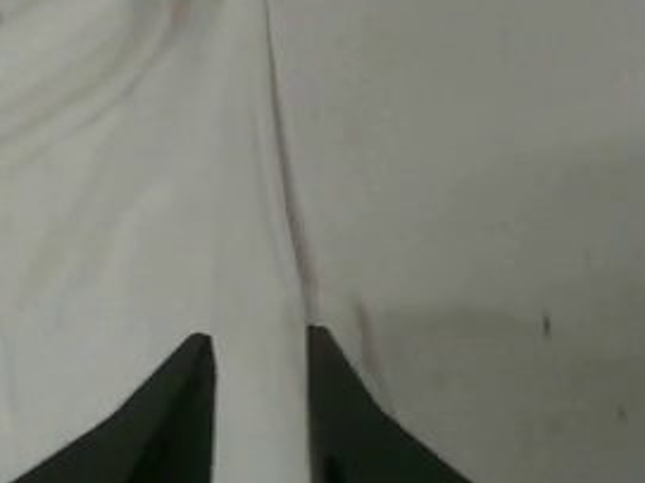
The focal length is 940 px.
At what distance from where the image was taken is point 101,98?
0.773 ft

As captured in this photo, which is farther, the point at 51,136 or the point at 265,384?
the point at 51,136

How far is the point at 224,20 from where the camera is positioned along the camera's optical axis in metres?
0.210

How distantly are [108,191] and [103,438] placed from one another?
0.478 feet

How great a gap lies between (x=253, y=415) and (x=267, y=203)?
0.167ft

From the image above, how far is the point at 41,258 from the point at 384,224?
0.363ft

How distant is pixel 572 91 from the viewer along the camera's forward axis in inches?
6.61

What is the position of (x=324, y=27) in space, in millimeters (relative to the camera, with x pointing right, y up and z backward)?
(0, 45, -195)

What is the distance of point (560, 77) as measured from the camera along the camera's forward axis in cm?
16.9

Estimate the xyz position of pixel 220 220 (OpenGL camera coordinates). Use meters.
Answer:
(-0.024, 0.005, -0.219)

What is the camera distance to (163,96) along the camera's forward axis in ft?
0.732

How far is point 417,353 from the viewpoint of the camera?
0.634 feet

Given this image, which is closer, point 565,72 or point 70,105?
point 565,72

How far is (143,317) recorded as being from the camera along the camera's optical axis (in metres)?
0.237

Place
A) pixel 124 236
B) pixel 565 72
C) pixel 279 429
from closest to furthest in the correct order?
1. pixel 565 72
2. pixel 279 429
3. pixel 124 236

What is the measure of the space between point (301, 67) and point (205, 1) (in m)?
0.031

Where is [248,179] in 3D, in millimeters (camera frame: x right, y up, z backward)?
(-17, 14, -212)

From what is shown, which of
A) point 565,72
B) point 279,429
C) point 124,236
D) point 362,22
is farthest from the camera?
point 124,236

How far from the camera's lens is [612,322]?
0.556 feet

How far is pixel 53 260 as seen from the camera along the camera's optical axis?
0.834 feet

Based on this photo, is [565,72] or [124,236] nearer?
[565,72]
